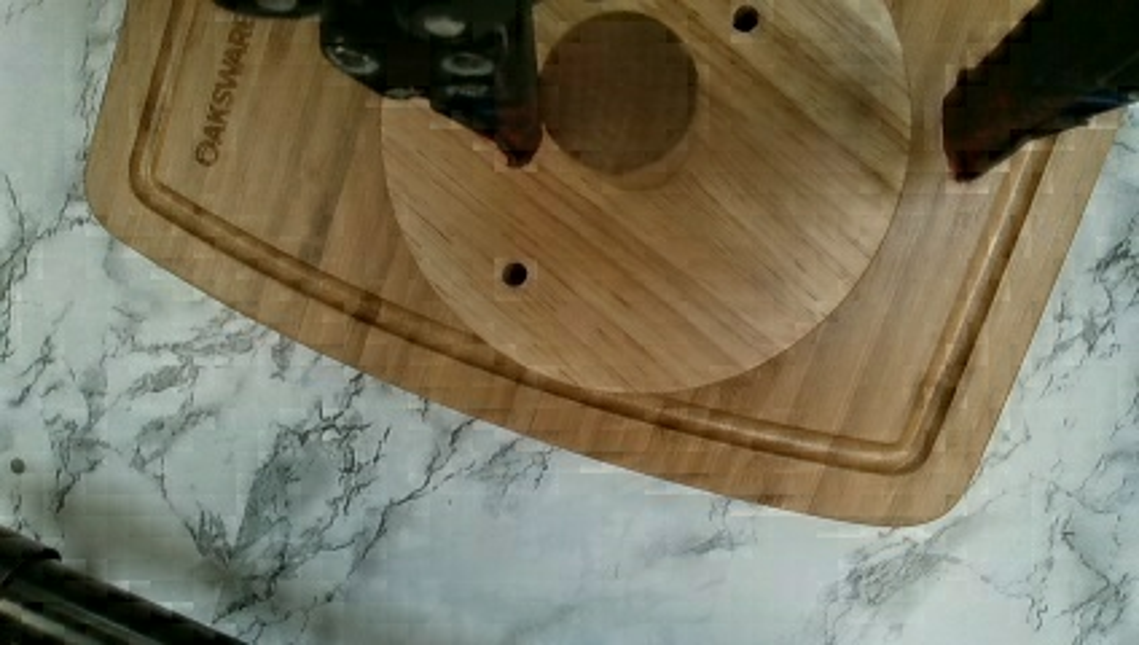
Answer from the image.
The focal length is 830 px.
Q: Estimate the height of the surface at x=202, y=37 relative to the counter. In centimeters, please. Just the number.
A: 2.0
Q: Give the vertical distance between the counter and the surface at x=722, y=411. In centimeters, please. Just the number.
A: 1.8
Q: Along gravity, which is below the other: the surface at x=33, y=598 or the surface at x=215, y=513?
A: surface at x=215, y=513
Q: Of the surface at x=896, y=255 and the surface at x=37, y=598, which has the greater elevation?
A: surface at x=37, y=598
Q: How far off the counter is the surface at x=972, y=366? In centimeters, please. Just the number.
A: 2.0
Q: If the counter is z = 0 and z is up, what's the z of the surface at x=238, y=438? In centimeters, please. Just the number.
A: 0.0
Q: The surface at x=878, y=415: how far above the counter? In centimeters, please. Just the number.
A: 2.0
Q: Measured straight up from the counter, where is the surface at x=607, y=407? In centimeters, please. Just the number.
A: 1.7
